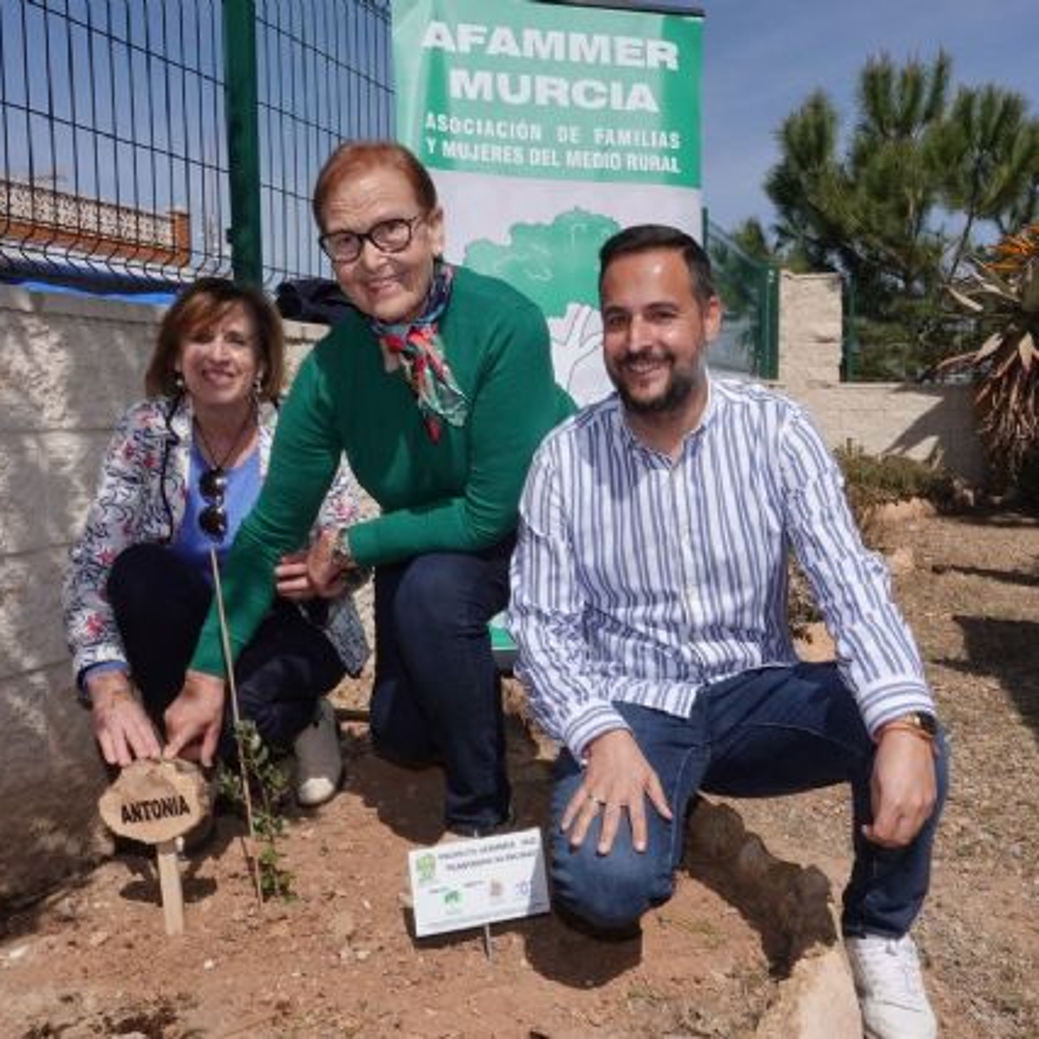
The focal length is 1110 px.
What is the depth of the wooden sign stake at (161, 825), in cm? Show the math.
Endpoints: (104, 789), (184, 928)
True span ~ 29.7 cm
Apparent span = sqrt((184 - 104)**2 + (928 - 789)**2) = 160 px
Distance = focal length * true span / apparent span = 1110 * 29.7 / 160 = 206.0 cm
